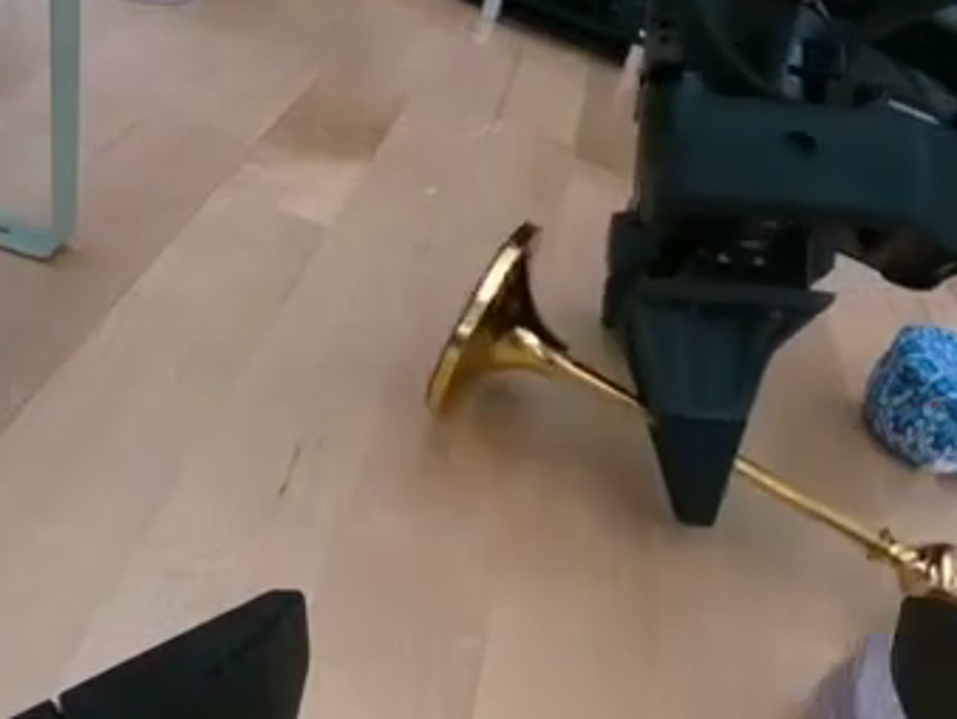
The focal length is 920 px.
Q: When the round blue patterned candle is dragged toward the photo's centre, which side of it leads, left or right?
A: left
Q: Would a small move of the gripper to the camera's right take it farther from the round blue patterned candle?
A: no
